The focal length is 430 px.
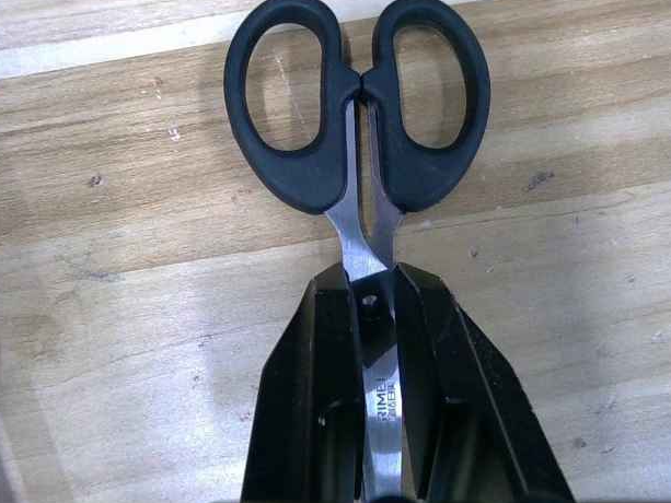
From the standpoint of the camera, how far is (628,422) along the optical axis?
0.124 m

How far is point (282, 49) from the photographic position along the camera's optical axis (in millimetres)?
116

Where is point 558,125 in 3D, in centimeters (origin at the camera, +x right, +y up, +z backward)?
(6.3, 3.6, -12.2)

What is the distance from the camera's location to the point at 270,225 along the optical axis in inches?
4.57

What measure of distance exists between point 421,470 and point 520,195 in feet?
0.272

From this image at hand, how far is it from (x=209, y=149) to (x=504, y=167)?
0.267 ft

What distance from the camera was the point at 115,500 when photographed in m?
0.117

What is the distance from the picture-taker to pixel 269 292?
117mm

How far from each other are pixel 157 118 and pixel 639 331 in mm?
148

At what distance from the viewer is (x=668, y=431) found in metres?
0.124

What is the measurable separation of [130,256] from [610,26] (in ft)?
0.481

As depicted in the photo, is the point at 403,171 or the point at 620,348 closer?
the point at 403,171

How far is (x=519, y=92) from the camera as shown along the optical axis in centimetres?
12.2

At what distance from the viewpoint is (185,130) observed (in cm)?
11.5

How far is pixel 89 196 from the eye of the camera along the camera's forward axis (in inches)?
4.49

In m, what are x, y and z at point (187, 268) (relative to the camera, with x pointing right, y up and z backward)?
(-0.040, -0.005, -0.116)

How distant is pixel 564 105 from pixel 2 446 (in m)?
0.182

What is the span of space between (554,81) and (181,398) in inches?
5.37

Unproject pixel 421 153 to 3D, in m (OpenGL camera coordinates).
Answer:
(0.021, 0.023, -0.104)
